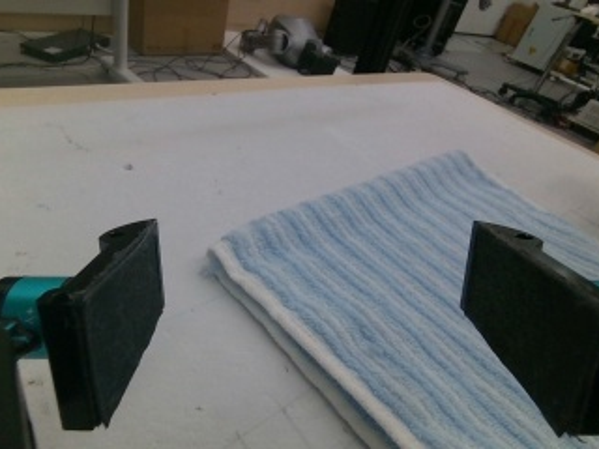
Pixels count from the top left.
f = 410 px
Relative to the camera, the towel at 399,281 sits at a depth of 0.23 meters.
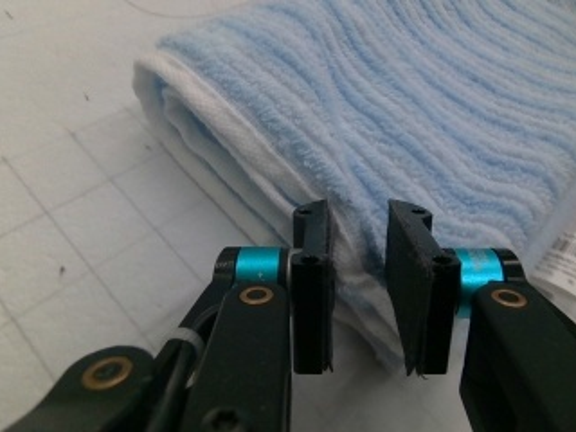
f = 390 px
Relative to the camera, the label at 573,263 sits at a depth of 0.11 meters.
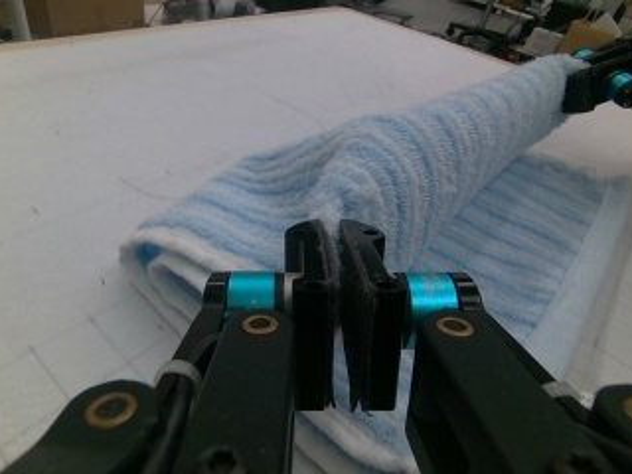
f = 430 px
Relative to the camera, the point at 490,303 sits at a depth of 0.19 meters.
